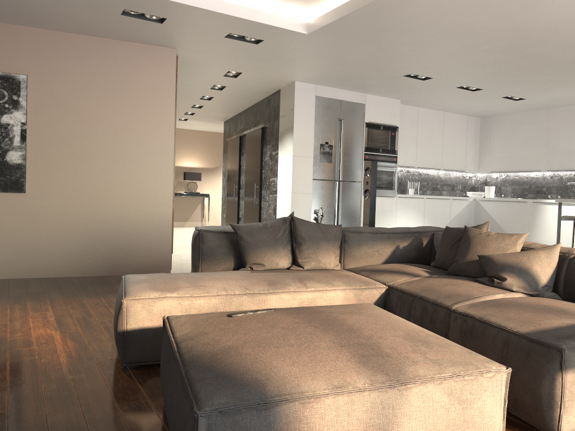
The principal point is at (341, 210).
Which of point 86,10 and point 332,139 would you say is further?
point 332,139

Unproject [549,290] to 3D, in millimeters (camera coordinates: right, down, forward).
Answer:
(1175, 455, 2797)

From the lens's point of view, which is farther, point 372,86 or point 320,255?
point 372,86

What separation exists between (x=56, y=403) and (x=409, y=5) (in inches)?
141

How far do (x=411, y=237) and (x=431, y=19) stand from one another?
1.90 meters

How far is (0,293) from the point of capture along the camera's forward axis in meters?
4.24

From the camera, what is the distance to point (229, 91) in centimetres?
765

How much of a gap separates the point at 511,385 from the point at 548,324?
12.4 inches

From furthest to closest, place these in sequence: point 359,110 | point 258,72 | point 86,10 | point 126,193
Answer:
point 359,110, point 258,72, point 126,193, point 86,10

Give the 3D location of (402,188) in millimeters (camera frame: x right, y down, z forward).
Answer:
(1080, -395, 8737)

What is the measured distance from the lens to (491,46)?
498 centimetres

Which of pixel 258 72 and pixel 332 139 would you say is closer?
pixel 258 72

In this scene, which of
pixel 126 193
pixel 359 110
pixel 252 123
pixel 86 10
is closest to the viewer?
pixel 86 10

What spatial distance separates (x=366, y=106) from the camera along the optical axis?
7.49 m

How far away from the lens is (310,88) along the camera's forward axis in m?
6.93

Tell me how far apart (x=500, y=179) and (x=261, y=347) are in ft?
27.4

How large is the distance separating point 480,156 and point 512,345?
7568mm

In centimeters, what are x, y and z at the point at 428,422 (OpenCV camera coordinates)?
(26, 65, 152)

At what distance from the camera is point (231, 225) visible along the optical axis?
3.35 metres

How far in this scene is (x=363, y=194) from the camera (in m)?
7.53

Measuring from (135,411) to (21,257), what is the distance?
3695mm

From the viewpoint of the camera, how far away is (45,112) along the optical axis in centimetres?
497

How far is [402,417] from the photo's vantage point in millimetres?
1484
